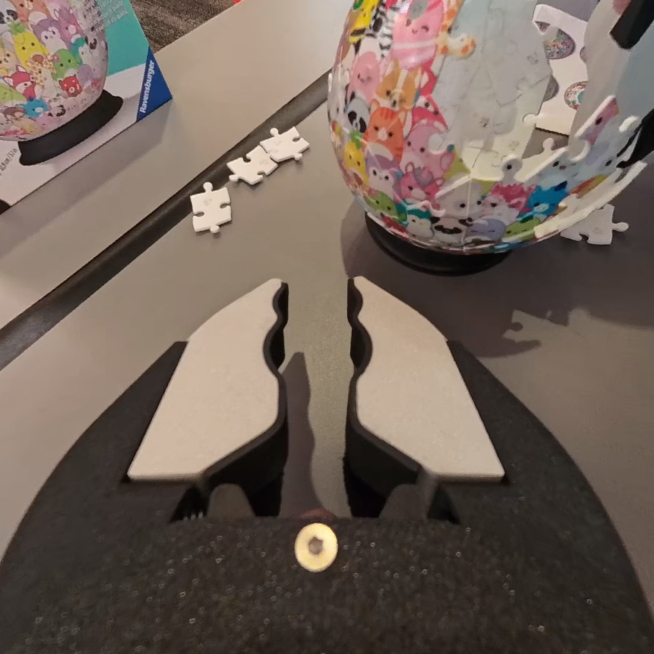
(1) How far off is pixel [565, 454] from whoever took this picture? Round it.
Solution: Looks like 0.07m.
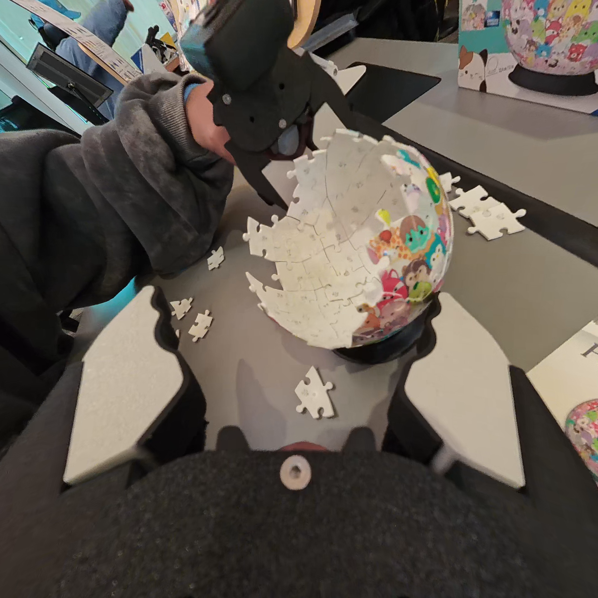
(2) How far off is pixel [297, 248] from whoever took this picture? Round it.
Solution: Looks like 0.20m.
